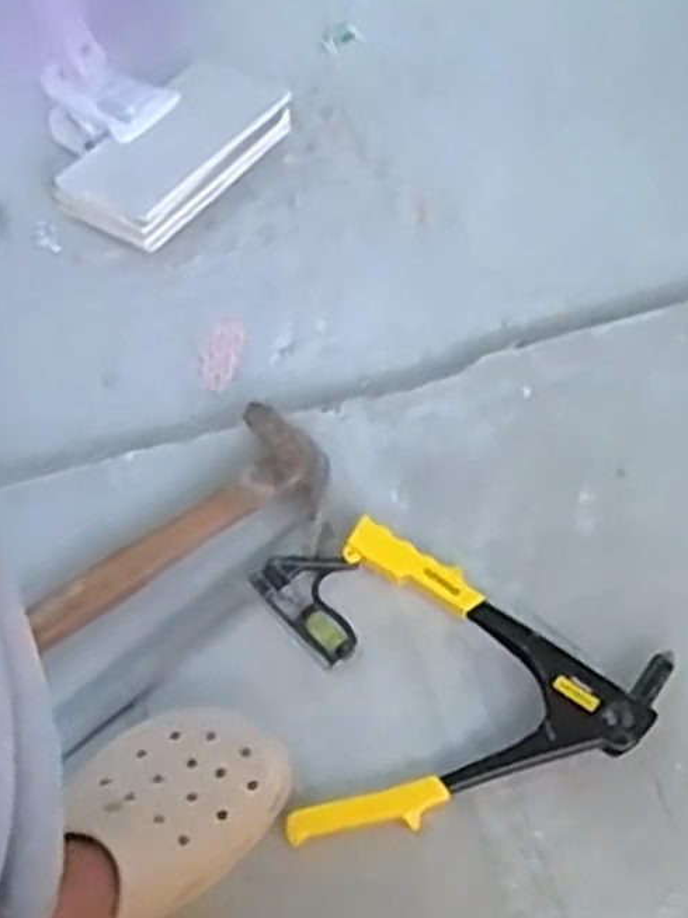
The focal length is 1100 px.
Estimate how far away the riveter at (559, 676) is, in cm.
76.0
